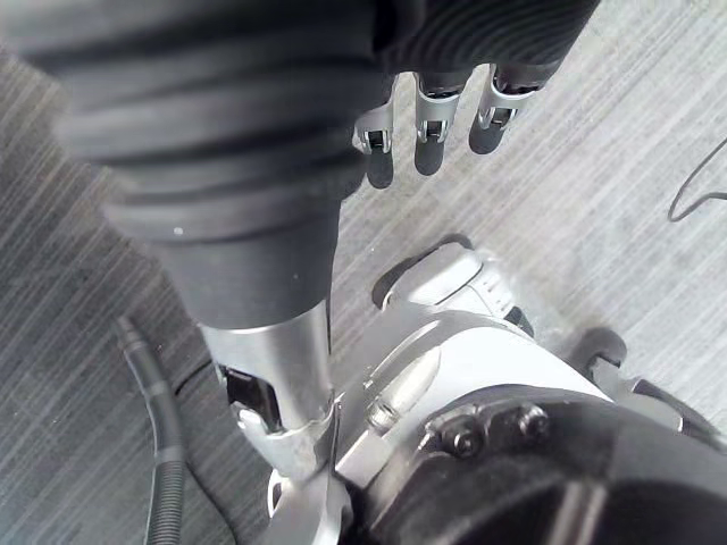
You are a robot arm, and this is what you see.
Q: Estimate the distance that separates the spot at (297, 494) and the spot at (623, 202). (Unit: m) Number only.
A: 0.69
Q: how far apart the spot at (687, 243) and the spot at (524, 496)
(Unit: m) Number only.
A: 0.73
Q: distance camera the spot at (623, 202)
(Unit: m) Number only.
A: 0.57
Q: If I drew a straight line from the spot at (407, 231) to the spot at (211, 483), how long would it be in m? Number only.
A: 0.63
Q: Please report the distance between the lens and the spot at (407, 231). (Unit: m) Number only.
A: 0.60
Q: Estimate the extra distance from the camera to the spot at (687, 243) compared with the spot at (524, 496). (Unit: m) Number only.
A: 0.49
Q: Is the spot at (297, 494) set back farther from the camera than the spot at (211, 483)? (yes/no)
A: No
